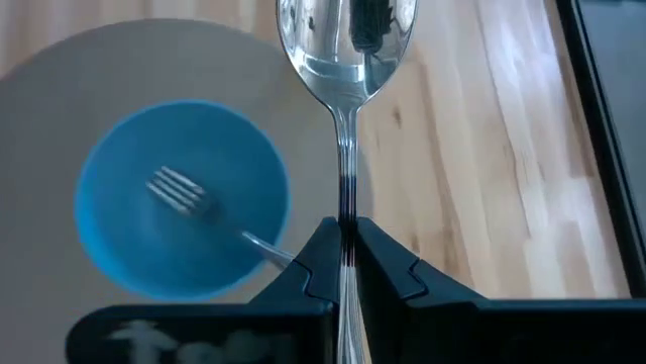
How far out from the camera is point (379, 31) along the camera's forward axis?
88 millimetres

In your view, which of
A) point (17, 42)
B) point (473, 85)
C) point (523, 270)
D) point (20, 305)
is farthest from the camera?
point (473, 85)

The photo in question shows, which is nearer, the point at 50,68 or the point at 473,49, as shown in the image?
the point at 50,68

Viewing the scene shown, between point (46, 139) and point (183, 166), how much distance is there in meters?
0.124

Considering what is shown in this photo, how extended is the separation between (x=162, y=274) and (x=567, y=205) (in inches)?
17.94

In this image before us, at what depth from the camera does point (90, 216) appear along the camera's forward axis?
0.230m

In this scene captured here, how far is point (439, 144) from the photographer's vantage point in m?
0.382

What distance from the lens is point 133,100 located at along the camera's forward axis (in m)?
0.316

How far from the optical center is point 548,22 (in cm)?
46.2

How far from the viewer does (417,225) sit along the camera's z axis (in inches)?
13.96

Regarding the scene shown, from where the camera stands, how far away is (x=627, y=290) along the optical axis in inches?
15.59

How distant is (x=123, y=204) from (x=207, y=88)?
0.460 ft

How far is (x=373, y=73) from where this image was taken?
0.093m

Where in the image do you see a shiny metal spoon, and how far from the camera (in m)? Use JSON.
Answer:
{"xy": [346, 61], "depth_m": 0.090}

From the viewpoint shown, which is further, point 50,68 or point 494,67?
point 494,67

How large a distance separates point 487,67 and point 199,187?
1.242 feet

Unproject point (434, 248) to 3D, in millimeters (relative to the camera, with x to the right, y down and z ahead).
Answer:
(121, 73, 354)

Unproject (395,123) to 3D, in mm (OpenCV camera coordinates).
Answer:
(83, -64, 374)
